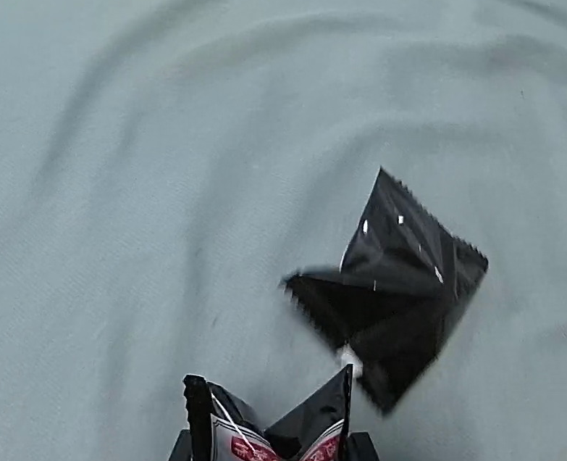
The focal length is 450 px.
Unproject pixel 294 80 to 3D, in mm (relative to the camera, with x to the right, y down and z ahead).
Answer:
(5, -70, 201)

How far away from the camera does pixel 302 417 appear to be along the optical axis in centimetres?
10.7

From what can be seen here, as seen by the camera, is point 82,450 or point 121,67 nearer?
point 82,450

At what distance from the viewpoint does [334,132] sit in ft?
0.616

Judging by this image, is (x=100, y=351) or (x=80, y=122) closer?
(x=100, y=351)

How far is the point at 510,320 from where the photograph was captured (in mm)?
159

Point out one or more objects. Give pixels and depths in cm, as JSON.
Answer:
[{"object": "plain black packet", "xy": [398, 305], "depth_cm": 13.1}, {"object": "teal bed", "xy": [65, 160], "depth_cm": 16.2}]

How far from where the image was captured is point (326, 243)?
0.527 ft

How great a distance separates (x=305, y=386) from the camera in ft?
0.440

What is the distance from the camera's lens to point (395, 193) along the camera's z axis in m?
0.145

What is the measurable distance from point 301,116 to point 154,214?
76mm

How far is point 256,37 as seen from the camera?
0.702 ft

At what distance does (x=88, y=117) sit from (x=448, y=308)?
6.16 inches

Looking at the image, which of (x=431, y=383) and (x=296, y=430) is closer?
(x=296, y=430)

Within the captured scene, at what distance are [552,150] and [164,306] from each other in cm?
21.5

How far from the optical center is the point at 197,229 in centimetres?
15.4

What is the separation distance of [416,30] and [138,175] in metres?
0.185

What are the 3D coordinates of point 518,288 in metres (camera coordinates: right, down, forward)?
(0.097, 0.020, 0.167)
